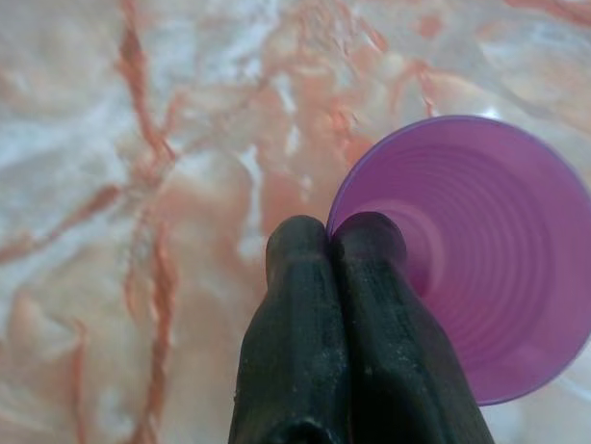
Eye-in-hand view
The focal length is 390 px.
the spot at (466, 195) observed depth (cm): 14
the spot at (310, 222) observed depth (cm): 10
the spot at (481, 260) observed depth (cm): 14
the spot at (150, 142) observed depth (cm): 25
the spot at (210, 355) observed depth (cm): 18
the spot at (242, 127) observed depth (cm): 25
